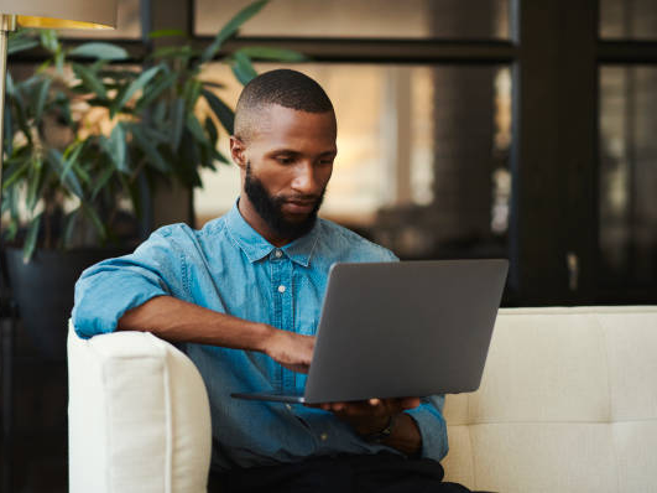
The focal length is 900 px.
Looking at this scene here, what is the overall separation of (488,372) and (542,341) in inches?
5.4

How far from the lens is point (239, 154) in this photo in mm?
1605

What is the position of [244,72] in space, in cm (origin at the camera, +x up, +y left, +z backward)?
(48, 23, -246)

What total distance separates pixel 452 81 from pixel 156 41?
1017 mm

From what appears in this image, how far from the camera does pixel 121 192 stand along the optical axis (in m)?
2.85

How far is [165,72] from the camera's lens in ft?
8.24

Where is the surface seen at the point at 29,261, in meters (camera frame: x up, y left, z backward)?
(-0.04, 0.84, -2.50)

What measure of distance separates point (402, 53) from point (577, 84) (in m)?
0.62

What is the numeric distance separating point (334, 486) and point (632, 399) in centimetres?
74

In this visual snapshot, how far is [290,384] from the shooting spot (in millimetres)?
1553

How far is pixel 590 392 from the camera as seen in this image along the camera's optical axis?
1844 mm

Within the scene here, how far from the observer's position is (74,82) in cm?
278

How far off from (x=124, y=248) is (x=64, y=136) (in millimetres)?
409

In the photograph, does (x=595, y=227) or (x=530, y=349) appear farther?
(x=595, y=227)

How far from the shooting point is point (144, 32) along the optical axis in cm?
287

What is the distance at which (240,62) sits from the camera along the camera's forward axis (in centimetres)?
248

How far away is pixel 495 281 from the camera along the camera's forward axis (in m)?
1.37

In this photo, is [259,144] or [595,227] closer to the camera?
[259,144]

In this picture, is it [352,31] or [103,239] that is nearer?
[103,239]

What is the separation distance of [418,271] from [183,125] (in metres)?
1.39

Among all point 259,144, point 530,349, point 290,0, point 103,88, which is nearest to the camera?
point 259,144

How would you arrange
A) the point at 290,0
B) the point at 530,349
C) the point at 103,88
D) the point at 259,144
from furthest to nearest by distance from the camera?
the point at 290,0
the point at 103,88
the point at 530,349
the point at 259,144

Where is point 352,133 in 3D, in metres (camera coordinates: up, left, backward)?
(0.39, -0.08, -3.08)
